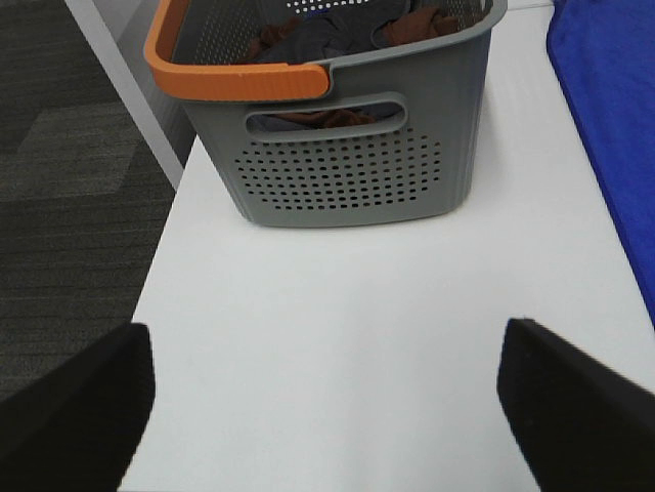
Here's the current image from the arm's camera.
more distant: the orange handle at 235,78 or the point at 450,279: the point at 450,279
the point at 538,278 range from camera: 414 millimeters
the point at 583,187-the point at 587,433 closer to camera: the point at 587,433
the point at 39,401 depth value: 82 millimeters
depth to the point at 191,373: 409 millimeters
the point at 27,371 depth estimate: 1318 millimeters
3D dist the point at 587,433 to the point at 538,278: 352 millimeters
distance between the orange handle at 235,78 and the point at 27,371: 1306 millimeters
